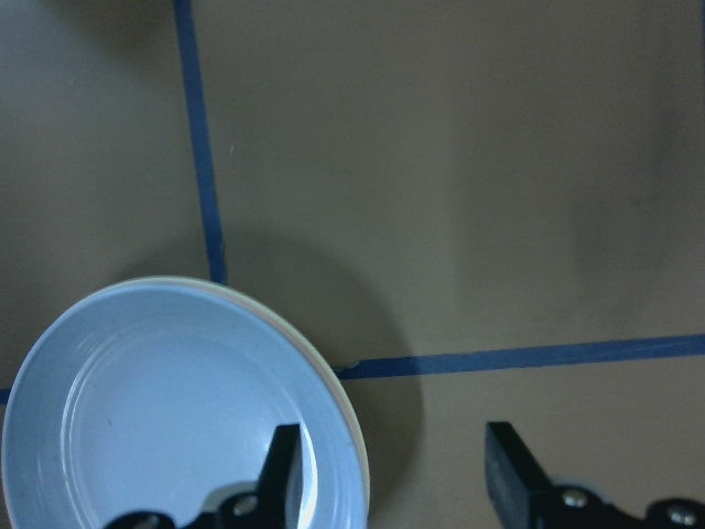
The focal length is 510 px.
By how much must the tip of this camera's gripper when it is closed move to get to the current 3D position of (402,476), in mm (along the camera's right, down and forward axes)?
(13, 52, 105)

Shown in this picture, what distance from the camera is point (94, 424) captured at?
0.288 metres

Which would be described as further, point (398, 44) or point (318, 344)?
point (318, 344)

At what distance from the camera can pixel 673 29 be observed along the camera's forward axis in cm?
22.2

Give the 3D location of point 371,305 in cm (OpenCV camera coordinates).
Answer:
(0.9, 2.1, 25.9)

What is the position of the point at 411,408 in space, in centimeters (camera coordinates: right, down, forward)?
(2.9, 7.3, 26.0)

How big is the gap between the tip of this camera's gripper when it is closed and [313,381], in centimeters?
8.9

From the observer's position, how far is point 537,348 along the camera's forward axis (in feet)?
0.809

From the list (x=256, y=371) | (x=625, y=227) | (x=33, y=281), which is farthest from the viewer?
(x=33, y=281)

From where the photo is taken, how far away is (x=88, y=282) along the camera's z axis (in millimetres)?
289

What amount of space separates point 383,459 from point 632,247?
0.523 feet

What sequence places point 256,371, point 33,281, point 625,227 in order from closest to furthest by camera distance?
point 625,227 < point 256,371 < point 33,281

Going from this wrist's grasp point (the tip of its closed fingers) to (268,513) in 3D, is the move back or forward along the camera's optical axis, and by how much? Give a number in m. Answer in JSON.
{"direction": "back", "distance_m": 0.052}

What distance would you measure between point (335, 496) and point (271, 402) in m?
0.057

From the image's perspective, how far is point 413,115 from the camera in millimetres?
246

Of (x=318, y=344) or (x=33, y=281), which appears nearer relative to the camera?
(x=318, y=344)

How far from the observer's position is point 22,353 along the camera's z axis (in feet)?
0.995

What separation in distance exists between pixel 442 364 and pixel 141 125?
20.1cm

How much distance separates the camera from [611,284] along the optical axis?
237 mm

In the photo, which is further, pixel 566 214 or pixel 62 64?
pixel 62 64

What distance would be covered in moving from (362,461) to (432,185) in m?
0.134

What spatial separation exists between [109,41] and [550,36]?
0.732 ft

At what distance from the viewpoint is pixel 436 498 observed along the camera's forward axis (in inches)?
10.34

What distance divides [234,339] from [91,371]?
0.292 feet

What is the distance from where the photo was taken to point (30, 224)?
0.960ft

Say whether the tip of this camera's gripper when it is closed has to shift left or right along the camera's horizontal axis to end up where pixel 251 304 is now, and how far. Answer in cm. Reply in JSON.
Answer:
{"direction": "left", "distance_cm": 6.1}

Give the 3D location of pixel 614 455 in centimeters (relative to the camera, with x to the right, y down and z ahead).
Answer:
(12.4, 9.2, 24.5)
